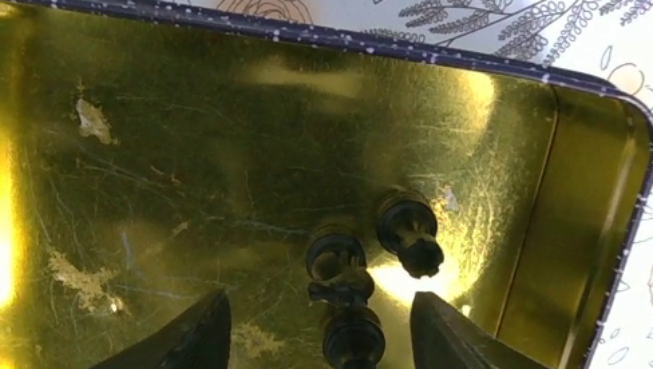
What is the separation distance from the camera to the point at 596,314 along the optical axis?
0.129 metres

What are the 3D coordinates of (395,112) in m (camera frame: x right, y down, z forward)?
(0.019, -0.020, 0.164)

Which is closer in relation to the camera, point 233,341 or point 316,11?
point 316,11

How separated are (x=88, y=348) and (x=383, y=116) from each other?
11.7cm

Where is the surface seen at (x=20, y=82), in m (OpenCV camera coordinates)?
(-0.082, -0.027, 0.157)

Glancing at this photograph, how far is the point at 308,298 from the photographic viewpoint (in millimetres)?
179

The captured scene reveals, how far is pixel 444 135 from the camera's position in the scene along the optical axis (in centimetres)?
16.7

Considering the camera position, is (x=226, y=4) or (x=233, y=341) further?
(x=233, y=341)

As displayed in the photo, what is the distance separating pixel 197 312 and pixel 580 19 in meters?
0.129

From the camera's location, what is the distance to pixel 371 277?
0.575ft

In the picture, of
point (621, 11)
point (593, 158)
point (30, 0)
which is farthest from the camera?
point (621, 11)

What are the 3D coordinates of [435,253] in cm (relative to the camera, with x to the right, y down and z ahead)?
(2.8, 1.8, 14.6)

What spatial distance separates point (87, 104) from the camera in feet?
0.524

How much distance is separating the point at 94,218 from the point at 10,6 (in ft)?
0.197

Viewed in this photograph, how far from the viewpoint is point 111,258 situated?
17.2 centimetres

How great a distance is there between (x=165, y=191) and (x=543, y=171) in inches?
4.36

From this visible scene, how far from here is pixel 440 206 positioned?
0.566 ft

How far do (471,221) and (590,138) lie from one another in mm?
44

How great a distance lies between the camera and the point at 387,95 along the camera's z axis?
163 millimetres

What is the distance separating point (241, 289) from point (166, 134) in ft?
0.170

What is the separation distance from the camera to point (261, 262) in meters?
0.175

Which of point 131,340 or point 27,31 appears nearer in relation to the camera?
point 27,31

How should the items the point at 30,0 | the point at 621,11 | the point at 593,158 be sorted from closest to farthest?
the point at 30,0 → the point at 593,158 → the point at 621,11
